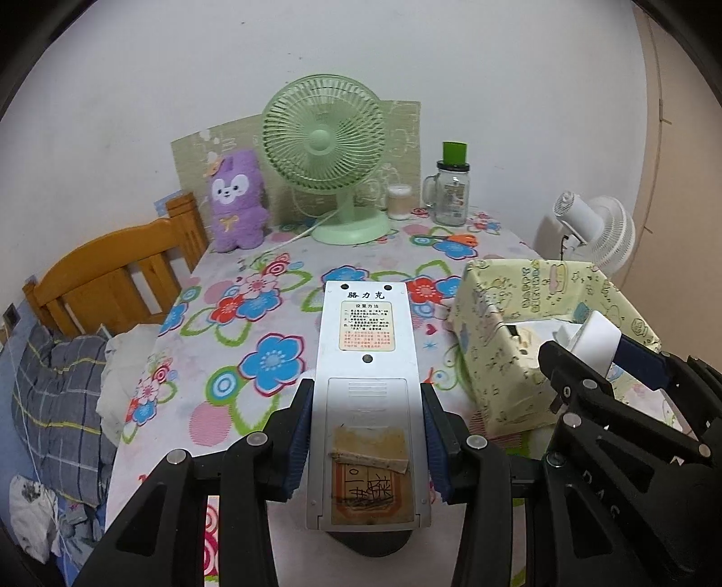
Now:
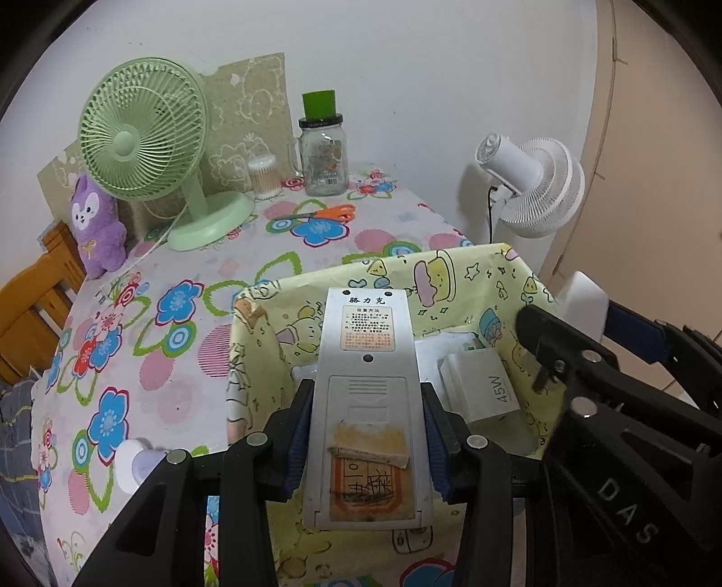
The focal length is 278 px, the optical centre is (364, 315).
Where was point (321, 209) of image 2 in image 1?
[450, 235]
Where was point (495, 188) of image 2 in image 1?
[567, 237]
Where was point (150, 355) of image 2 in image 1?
hidden
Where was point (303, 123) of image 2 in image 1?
[440, 165]
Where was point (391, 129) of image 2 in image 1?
[492, 180]
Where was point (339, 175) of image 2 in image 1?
[463, 211]
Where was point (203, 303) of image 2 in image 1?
hidden
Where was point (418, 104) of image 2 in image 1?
[513, 162]
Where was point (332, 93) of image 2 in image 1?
[464, 146]
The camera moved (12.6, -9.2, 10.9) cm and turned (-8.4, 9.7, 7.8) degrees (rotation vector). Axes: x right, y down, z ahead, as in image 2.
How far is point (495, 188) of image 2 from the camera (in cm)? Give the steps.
In image 1: (567, 237)
Lens distortion: too large to triangulate
Estimated depth ≈ 56.8 cm
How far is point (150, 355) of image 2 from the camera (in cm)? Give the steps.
In image 1: hidden, so can't triangulate
Estimated depth ≈ 24.7 cm
